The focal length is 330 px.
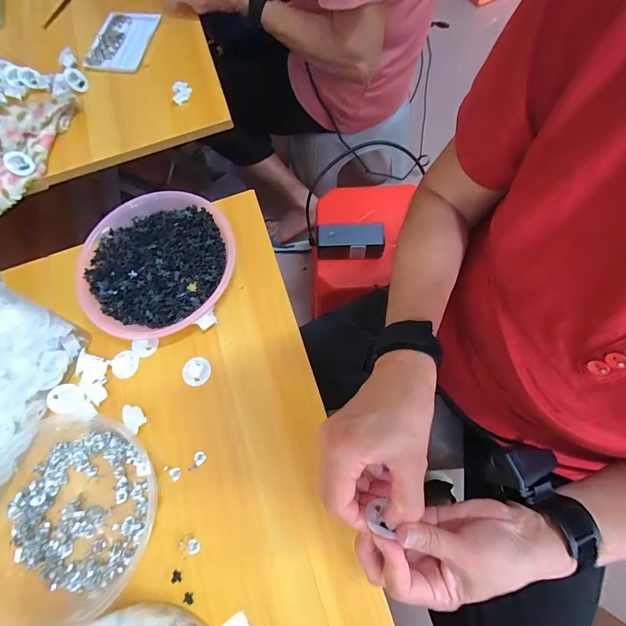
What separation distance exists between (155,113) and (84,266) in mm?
374

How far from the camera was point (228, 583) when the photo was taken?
305 mm

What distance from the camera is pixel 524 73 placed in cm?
21.2

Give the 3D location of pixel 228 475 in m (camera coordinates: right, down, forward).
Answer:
(-0.091, 0.174, 0.342)

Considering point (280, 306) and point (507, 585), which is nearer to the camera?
point (507, 585)

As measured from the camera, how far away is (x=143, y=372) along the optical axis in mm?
385

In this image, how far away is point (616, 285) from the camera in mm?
209

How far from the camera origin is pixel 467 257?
12.29 inches

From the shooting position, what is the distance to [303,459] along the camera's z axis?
35.9 cm

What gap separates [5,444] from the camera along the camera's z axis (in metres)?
0.34

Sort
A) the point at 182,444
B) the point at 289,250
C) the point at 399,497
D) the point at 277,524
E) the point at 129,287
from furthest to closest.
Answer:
the point at 289,250 → the point at 129,287 → the point at 182,444 → the point at 277,524 → the point at 399,497

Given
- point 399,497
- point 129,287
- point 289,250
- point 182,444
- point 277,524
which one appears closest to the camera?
point 399,497

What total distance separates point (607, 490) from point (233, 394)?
1.194 ft

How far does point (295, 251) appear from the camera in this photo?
98.5 cm

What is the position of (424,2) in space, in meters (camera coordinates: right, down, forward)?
(0.175, -0.488, 0.540)

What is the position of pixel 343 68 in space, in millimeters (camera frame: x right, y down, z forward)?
(52, -414, 576)

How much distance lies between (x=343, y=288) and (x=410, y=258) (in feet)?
1.14

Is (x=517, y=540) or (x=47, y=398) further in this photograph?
(x=47, y=398)

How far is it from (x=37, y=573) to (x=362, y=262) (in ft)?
2.08

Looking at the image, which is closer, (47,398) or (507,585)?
(507,585)

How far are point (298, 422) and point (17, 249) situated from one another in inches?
29.55

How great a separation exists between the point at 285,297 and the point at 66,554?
0.36 metres

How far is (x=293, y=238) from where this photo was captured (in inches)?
38.04
